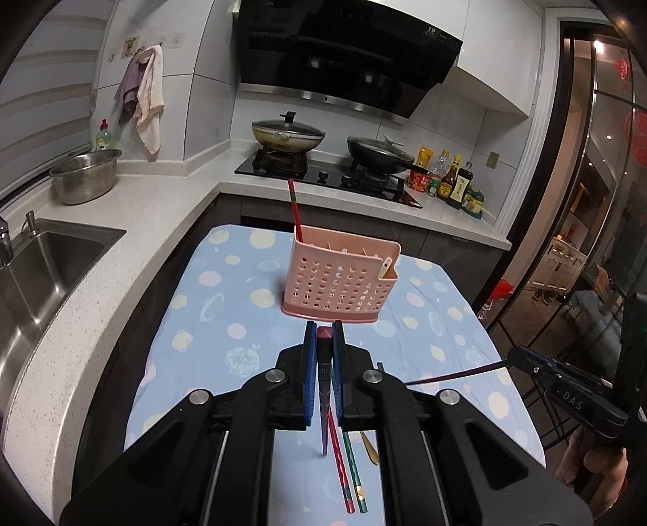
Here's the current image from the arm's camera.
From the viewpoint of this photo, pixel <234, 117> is 110.3 centimetres away.
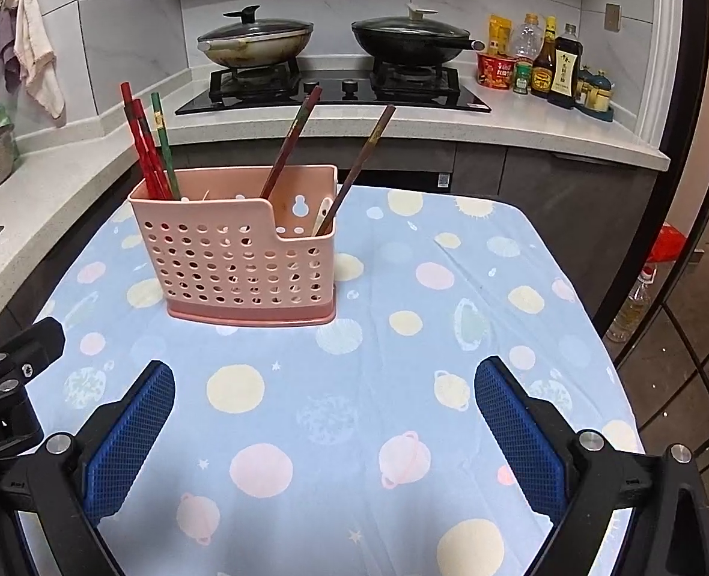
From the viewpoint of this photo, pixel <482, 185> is 79.4 centimetres away.
